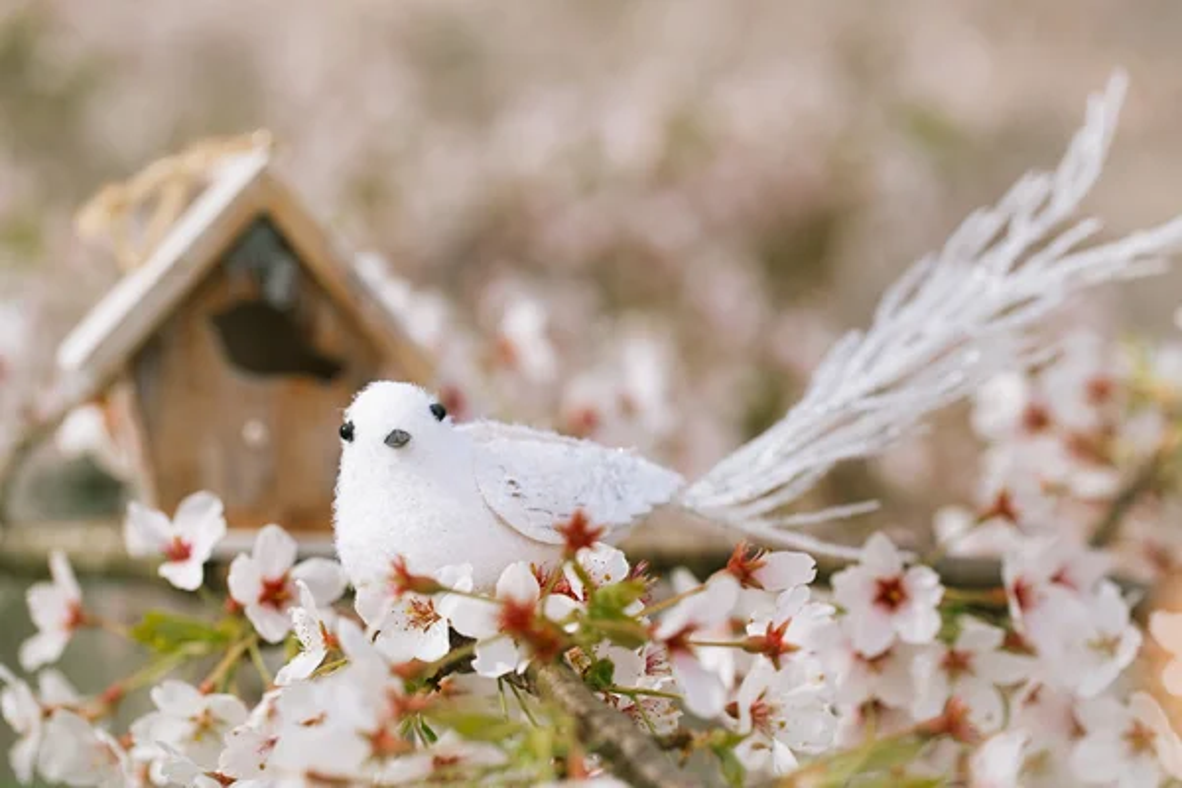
What's the range from the camera to the wooden birdhouse?
A: 17.4 cm
B: 71.1 cm
C: 8.6 cm
D: 35.2 cm
Answer: B
Which has the larger distance to the camera, the surface at (1066,452) or the surface at (558,611)?
A: the surface at (558,611)
B: the surface at (1066,452)
Answer: B
Let me know whether the birdhouse roof is farther from the camera than 40 cm.
A: No
B: Yes
Answer: B
Need depth of the surface at (1117,416) from the camera.
A: 34.4 cm
B: 15.8 cm
C: 75.0 cm
D: 163.7 cm
Answer: C
What's the distance to the surface at (115,560) from the camera position?
A: 71.0 cm
B: 36.2 cm
Answer: A
Based on this photo, what's the distance between the wooden birdhouse @ (239,351) and the birdhouse roof @ (199,257)?
A: 7.9 cm
B: 4.2 cm
Answer: B
